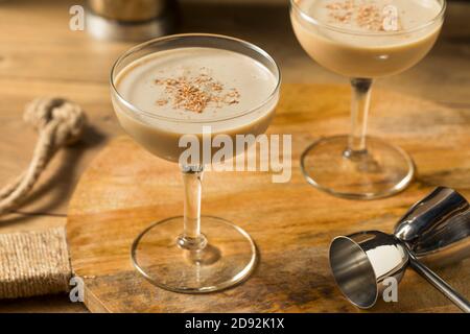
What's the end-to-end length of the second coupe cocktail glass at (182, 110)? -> 139 millimetres
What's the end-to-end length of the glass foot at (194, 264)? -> 71 millimetres
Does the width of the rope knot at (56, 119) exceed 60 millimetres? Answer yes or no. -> No
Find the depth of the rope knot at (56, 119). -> 841 millimetres
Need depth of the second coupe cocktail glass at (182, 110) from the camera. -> 655 millimetres
